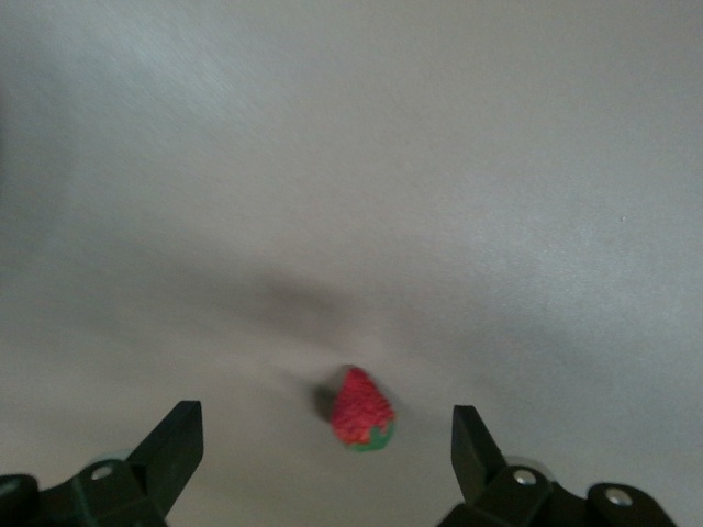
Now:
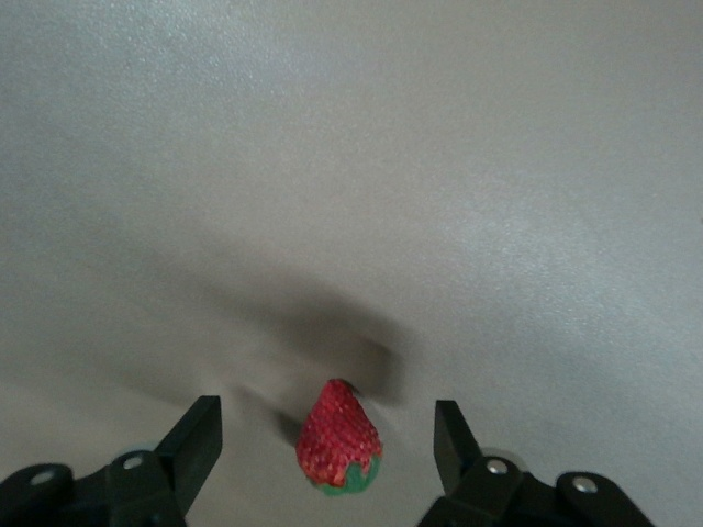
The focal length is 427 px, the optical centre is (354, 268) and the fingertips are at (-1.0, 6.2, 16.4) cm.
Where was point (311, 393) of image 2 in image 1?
[328, 373]
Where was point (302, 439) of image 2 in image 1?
[332, 412]
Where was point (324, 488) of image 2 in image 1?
[354, 446]
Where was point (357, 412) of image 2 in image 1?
[373, 389]
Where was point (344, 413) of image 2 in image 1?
[363, 391]
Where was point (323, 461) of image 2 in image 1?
[350, 427]
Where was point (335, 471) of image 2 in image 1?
[360, 433]
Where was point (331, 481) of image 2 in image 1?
[358, 440]
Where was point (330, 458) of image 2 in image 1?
[355, 424]
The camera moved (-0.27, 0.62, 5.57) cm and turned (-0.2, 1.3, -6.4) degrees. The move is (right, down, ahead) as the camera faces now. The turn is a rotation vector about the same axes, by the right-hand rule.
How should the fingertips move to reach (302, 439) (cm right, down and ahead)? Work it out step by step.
Same point in image 1: (332, 412)
Lens distortion: small
With the camera's turn undone = (332, 412) rotated by (0.2, -1.3, 6.4) degrees = (306, 407)
Disparity in y = 407 - 439 = -32 px
Pixels from centre = 407 - 268 = 139 px
Depth = (focal length * move down - pixels from centre * move ahead) / disparity = (427 * 0.62 - 139 * 5.57) / (-32) = (264.74 - 774.23) / (-32) = -509.49 / (-32) = 15.9 cm
Right of the camera = (x - centre x) * depth / focal length = (302 - 354) * 15.9 / 427 = -1.9 cm
Down from the camera = (y - centre y) * depth / focal length = (439 - 268) * 15.9 / 427 = 6.4 cm
Offset = (right, down, depth) - fingertips = (-1.9, 6.4, 15.9) - (-1.0, 6.2, 16.4) = (-0.9, 0.2, -0.5) cm
Between the fingers? yes
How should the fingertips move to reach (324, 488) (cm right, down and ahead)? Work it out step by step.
Same point in image 1: (354, 446)
Lens distortion: small
With the camera's turn undone = (354, 446) rotated by (0.2, -1.3, 6.4) degrees = (325, 443)
Disparity in y = 443 - 488 = -45 px
Pixels from centre = 443 - 268 = 175 px
Depth = (focal length * move down - pixels from centre * move ahead) / disparity = (427 * 0.62 - 175 * 5.57) / (-45) = (264.74 - 974.75) / (-45) = -710.01 / (-45) = 15.8 cm
Right of the camera = (x - centre x) * depth / focal length = (324 - 354) * 15.8 / 427 = -1.1 cm
Down from the camera = (y - centre y) * depth / focal length = (488 - 268) * 15.8 / 427 = 8.1 cm
Offset = (right, down, depth) - fingertips = (-1.1, 8.1, 15.8) - (-1.0, 6.2, 16.4) = (-0.1, 1.9, -0.6) cm
Between the fingers? no
